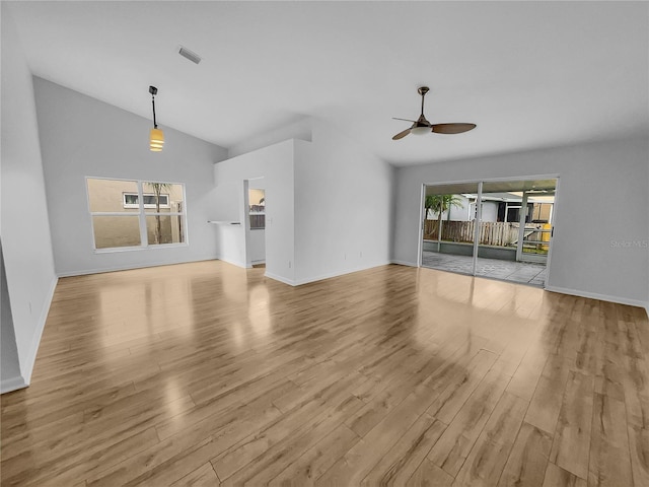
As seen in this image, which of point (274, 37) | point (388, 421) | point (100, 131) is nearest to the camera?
point (388, 421)

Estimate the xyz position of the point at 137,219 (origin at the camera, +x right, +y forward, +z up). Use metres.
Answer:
(-4.45, 6.36, 0.57)

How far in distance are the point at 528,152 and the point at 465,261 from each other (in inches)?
133

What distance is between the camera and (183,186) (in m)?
6.41

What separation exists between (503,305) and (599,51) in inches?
120

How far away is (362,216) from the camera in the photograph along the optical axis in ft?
19.6

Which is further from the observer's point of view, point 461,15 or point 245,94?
point 245,94

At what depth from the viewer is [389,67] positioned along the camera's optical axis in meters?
2.98

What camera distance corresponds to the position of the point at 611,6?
1.97 metres

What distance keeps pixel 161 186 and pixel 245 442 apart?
6.47 metres

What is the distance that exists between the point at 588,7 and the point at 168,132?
685cm

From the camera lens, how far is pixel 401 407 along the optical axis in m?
1.88

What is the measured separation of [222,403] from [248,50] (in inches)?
138

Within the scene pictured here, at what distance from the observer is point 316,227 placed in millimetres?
5023

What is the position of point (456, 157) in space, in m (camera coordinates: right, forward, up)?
(2.75, 5.55, 1.78)

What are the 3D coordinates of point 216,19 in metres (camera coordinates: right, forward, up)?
(-1.06, 2.62, 2.19)

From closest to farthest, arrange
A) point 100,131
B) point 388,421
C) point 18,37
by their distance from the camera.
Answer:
point 388,421 < point 18,37 < point 100,131

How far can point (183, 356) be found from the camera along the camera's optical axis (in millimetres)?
2482

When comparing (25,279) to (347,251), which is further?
(347,251)

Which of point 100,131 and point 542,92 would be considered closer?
point 542,92

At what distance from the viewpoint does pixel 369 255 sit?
636 cm

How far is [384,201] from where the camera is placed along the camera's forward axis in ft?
21.5

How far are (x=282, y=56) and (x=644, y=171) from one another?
17.1ft
